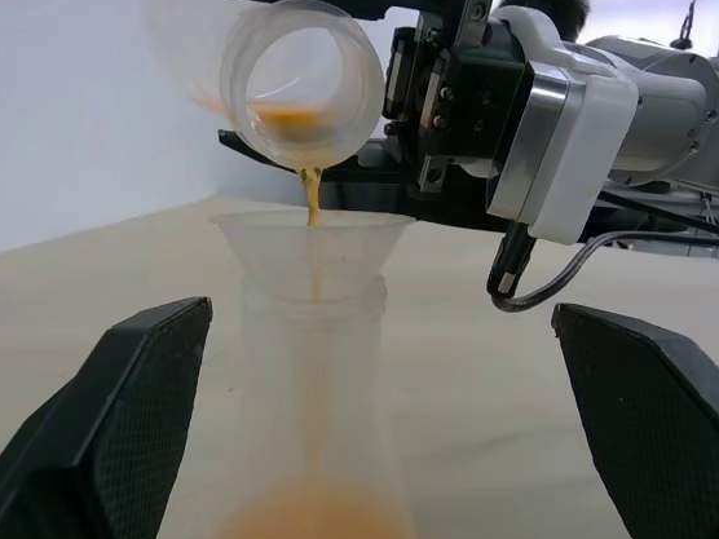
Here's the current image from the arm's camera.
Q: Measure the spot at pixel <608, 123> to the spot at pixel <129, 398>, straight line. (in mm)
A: Roughly 142 millimetres.
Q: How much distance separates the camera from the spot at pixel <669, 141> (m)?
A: Roughly 0.209 metres from the viewpoint.
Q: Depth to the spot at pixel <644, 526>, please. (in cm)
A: 7.1 centimetres.
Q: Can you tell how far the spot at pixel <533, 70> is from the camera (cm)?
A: Close to 15.3 centimetres.
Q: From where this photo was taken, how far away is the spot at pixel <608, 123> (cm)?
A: Close to 14.6 centimetres.
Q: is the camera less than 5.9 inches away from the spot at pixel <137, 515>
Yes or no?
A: Yes
